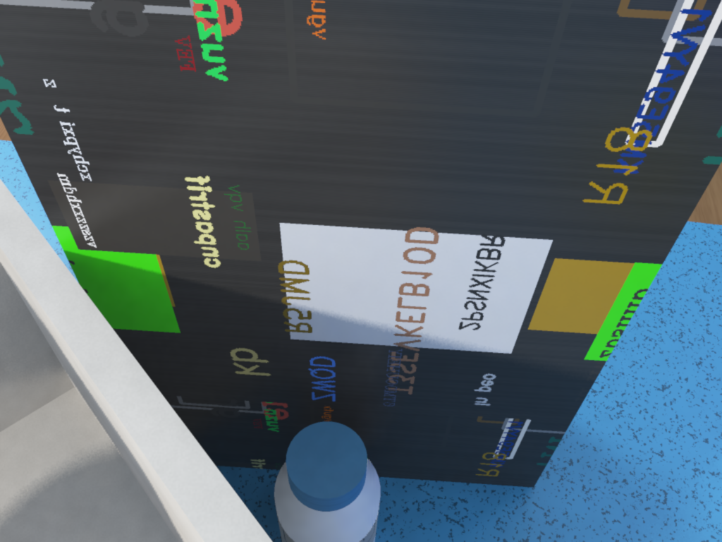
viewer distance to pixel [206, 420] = 317 mm
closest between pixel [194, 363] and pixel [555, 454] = pixel [194, 363]
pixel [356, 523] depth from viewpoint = 266 mm
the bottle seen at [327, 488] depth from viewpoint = 249 mm
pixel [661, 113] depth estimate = 170 mm
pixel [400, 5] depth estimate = 152 mm
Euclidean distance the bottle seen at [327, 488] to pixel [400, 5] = 168 mm
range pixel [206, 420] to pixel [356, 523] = 90 mm
